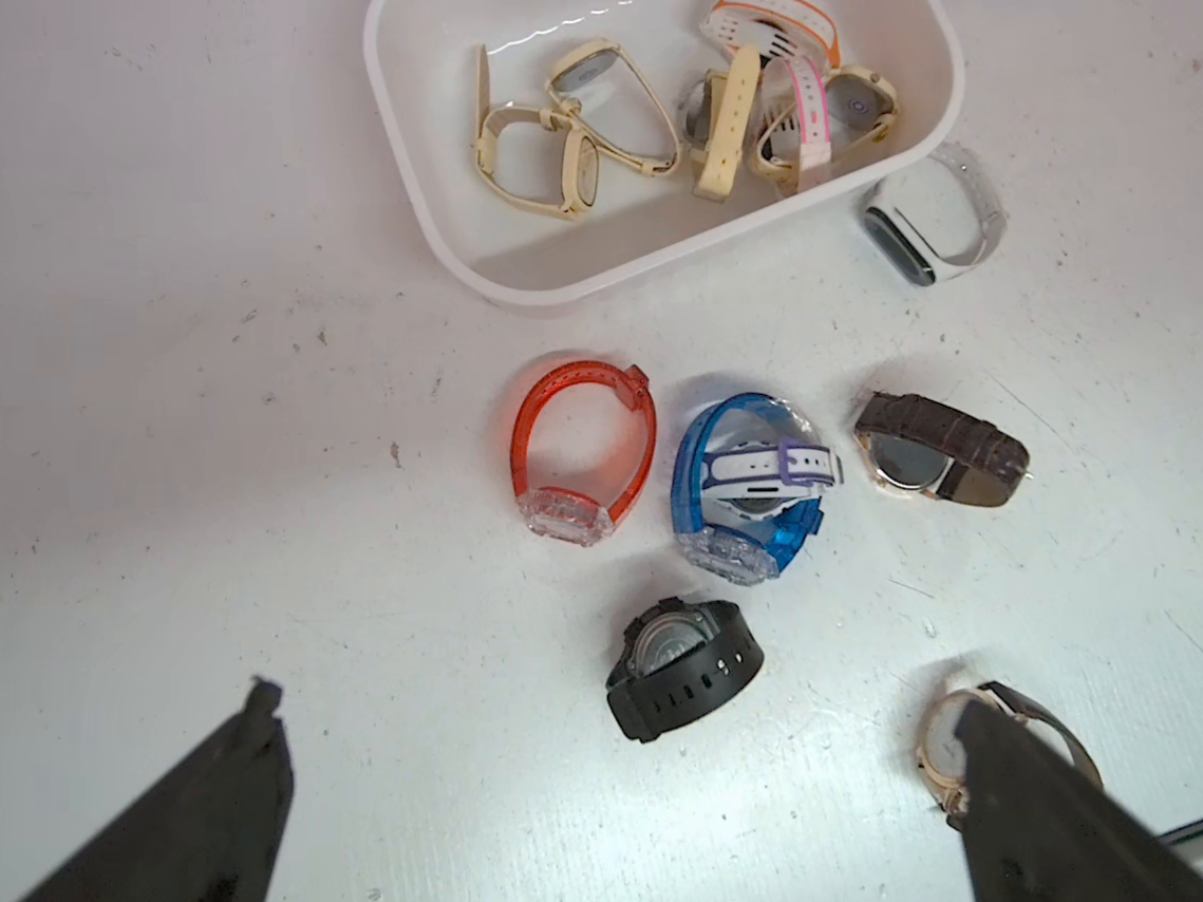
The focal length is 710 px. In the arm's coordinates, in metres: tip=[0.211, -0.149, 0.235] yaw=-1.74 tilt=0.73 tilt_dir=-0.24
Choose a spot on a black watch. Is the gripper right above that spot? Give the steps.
Black watch: pixel (682, 669)
Spot straight below the gripper: (579, 615)
Error right in the picture ≈ 0.036 m
Error up in the picture ≈ -0.012 m
Picture right, in the arm's axes = (cos(yaw), sin(yaw)) = (cos(-1.74), sin(-1.74)) = (-0.168, -0.986)
Picture up, in the arm's axes = (-sin(yaw), cos(yaw)) = (0.986, -0.168)
Move = error right · picture right + error up · picture up = 0.036 · (-0.168, -0.986) + (-0.012) · (0.986, -0.168) = (-0.018, -0.033) m
Target = tip + move = (0.211, -0.149) + (-0.018, -0.033) = (0.193, -0.182) m
Length of the move = √((-0.018)² + (-0.033)²) = 0.038 m
Lined up (within 0.02 m)? 0.038 ≥ 0.02, so no
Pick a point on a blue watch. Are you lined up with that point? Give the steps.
Blue watch: pixel (750, 487)
Spot straight below the gripper: (579, 615)
Error right in the picture ≈ 0.071 m
Error up in the picture ≈ 0.051 m
Picture right, in the arm's axes = (cos(yaw), sin(yaw)) = (cos(-1.74), sin(-1.74)) = (-0.168, -0.986)
Picture up, in the arm's axes = (-sin(yaw), cos(yaw)) = (0.986, -0.168)
Move = error right · picture right + error up · picture up = 0.071 · (-0.168, -0.986) + 0.051 · (0.986, -0.168) = (0.038, -0.079) m
Target = tip + move = (0.211, -0.149) + (0.038, -0.079) = (0.249, -0.228) m
Length of the move = √(0.038² + (-0.079)²) = 0.088 m
Lined up (within 0.02 m)? 0.088 ≥ 0.02, so no
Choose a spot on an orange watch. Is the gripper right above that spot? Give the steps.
Orange watch: pixel (579, 443)
Spot straight below the gripper: (579, 615)
Error right in the picture ≈ -0.001 m
Error up in the picture ≈ 0.072 m
Picture right, in the arm's axes = (cos(yaw), sin(yaw)) = (cos(-1.74), sin(-1.74)) = (-0.168, -0.986)
Picture up, in the arm's axes = (-sin(yaw), cos(yaw)) = (0.986, -0.168)
Move = error right · picture right + error up · picture up = -0.001 · (-0.168, -0.986) + 0.072 · (0.986, -0.168) = (0.071, -0.011) m
Target = tip + move = (0.211, -0.149) + (0.071, -0.011) = (0.282, -0.160) m
Length of the move = √(0.071² + (-0.011)²) = 0.072 m
Lined up (within 0.02 m)? 0.072 ≥ 0.02, so no
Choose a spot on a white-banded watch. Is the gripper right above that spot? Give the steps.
White-banded watch: pixel (929, 223)
Spot straight below the gripper: (579, 615)
Error right in the picture ≈ 0.176 m
Error up in the picture ≈ 0.177 m
Picture right, in the arm's axes = (cos(yaw), sin(yaw)) = (cos(-1.74), sin(-1.74)) = (-0.168, -0.986)
Picture up, in the arm's axes = (-sin(yaw), cos(yaw)) = (0.986, -0.168)
Move = error right · picture right + error up · picture up = 0.176 · (-0.168, -0.986) + 0.177 · (0.986, -0.168) = (0.145, -0.203) m
Target = tip + move = (0.211, -0.149) + (0.145, -0.203) = (0.356, -0.352) m
Length of the move = √(0.145² + (-0.203)²) = 0.249 m
Lined up (within 0.02 m)? 0.249 ≥ 0.02, so no
